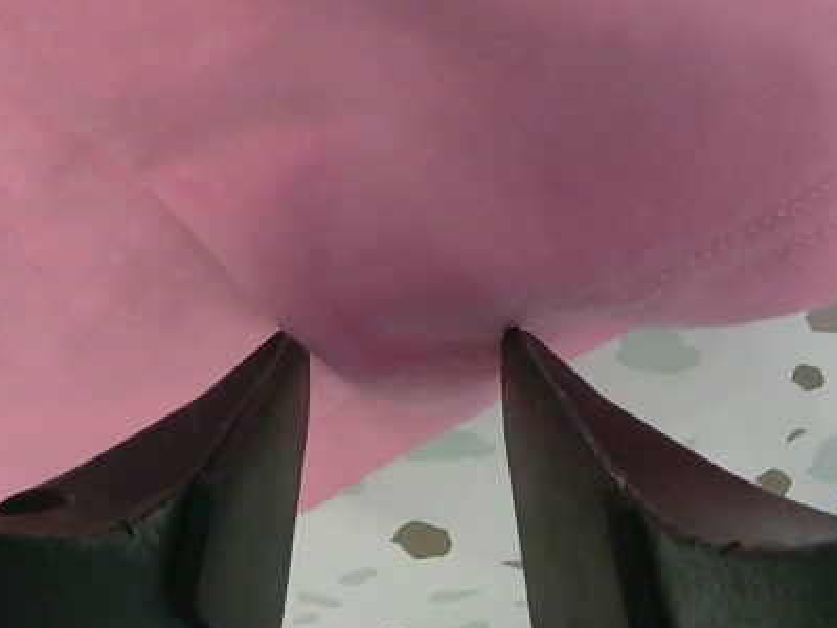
L/R of the pink fabric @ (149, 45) w.r.t. gripper = left
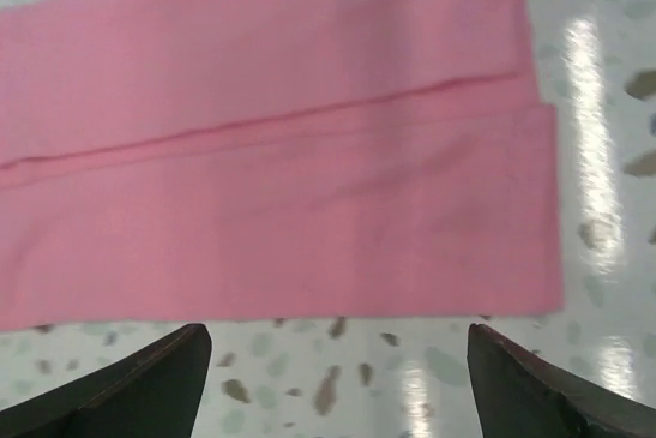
L/R of the pink cloth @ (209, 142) w.r.t. gripper = left
